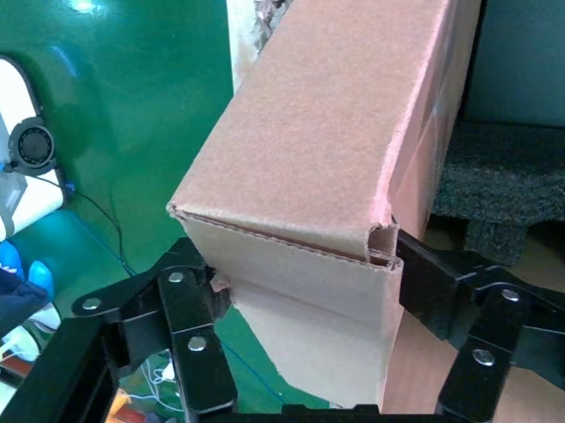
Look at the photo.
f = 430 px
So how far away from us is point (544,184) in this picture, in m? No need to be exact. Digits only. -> 0.28
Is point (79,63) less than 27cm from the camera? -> Nope
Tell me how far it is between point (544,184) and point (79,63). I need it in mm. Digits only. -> 512
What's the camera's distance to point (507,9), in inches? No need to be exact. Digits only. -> 12
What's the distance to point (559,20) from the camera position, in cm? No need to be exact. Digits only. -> 31
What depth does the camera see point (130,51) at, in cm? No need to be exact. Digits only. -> 48
